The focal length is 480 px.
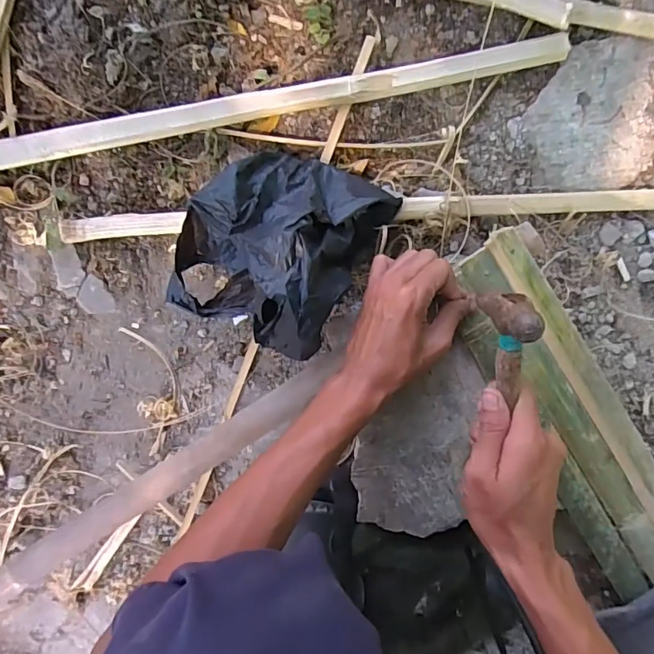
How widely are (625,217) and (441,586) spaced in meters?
0.452

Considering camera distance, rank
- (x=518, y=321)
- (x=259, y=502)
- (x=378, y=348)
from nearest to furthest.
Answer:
1. (x=518, y=321)
2. (x=259, y=502)
3. (x=378, y=348)

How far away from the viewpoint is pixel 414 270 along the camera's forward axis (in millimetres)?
423

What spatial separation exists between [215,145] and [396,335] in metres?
0.288

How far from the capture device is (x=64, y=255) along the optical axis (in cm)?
53.0

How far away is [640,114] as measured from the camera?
0.529 metres

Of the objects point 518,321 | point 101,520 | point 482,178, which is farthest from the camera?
point 482,178

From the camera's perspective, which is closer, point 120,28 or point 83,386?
point 120,28

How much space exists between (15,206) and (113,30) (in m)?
0.209

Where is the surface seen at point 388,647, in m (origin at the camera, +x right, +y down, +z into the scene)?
(0.064, 0.332, 0.502)

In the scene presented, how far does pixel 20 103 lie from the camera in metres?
0.489

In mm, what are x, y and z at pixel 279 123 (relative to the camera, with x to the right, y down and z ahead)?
(-52, -224, 532)

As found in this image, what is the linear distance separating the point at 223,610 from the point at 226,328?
411 millimetres

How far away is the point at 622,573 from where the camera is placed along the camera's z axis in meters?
0.513

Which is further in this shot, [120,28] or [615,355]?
[615,355]

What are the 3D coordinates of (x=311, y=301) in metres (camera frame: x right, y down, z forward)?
(-0.013, -0.022, 0.410)

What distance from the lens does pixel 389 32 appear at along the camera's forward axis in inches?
20.82

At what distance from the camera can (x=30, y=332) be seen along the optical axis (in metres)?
0.547

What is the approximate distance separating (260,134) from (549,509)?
0.458 m

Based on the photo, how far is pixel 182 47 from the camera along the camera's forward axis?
51.0cm

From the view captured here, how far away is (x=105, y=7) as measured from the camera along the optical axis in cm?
47.6

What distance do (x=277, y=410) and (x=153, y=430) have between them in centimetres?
17.5

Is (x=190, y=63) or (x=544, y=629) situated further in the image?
(x=190, y=63)
